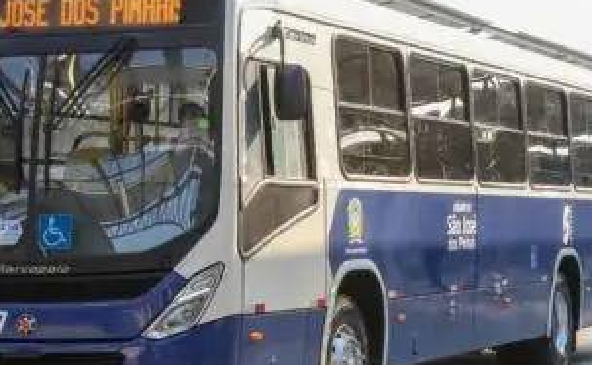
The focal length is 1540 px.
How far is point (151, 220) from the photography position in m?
9.54

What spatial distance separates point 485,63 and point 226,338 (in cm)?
519

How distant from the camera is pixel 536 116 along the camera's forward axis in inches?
585

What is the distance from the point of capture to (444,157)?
41.7ft

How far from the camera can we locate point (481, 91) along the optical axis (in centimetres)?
1362

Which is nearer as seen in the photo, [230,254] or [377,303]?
[230,254]

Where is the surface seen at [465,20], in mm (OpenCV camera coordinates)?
(2679, -2559, 24359)

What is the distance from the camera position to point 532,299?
14.7m

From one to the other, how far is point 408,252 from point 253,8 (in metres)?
2.73

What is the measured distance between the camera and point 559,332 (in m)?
15.7

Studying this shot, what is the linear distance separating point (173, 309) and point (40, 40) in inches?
78.2

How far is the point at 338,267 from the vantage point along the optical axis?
35.3 feet

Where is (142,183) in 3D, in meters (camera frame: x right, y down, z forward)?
(-0.94, 0.01, 9.59)

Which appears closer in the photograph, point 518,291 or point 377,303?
point 377,303

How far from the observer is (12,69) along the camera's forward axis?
10.0 meters

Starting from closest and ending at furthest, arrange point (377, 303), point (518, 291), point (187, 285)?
point (187, 285) → point (377, 303) → point (518, 291)

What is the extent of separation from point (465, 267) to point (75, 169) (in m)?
4.42

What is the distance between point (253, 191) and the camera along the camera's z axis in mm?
9751

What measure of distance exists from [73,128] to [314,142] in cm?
172

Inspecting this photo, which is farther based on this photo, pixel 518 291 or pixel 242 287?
pixel 518 291

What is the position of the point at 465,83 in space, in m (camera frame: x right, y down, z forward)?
(1.47, -0.86, 13.31)

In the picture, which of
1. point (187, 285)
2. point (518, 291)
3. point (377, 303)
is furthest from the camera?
point (518, 291)

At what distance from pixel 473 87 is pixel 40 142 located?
4.87 meters
